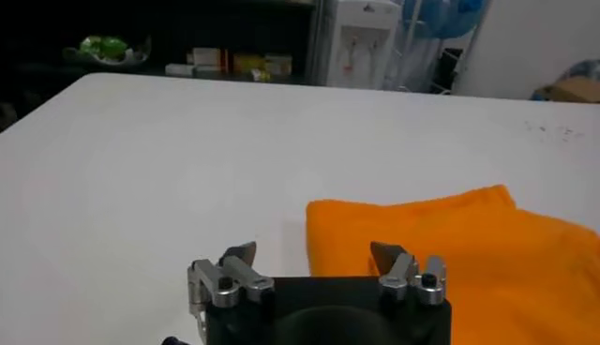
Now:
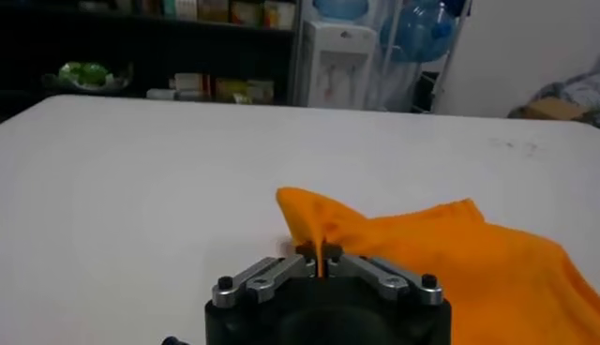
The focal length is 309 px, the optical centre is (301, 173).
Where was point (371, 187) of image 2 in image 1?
[403, 171]
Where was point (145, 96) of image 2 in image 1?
[164, 71]
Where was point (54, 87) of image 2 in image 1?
[76, 62]
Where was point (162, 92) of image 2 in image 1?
[181, 67]
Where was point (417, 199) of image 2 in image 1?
[449, 184]
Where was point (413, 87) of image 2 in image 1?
[435, 64]
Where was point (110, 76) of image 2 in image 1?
[129, 51]
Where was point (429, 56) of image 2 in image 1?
[454, 32]
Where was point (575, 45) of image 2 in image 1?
out of view
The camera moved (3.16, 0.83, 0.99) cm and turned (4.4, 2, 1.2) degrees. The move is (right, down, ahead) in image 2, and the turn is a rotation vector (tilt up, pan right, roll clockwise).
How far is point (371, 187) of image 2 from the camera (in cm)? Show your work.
Same point in image 1: (403, 171)
Lens distortion: small
Without the rotation = (403, 171) rotated by (-4.4, -2, -1.2) degrees = (392, 193)
Parallax in x = 392 - 371 = 21 px
Pixels from centre = 392 - 301 = 91 px
Depth = (focal length * move right - pixels from centre * move ahead) / parallax = (309 * 3.16 - 91 * 0.99) / 21 = (976.44 - 90.09) / 21 = 886.35 / 21 = 42.2 cm
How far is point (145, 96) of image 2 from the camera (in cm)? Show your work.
Same point in image 1: (164, 71)
Lens distortion: small
Without the rotation = (164, 71) rotated by (-4.4, -2, -1.2) degrees = (152, 98)
Parallax in x = 152 - 145 = 7 px, too small to triangulate
Depth: about 155.2 cm
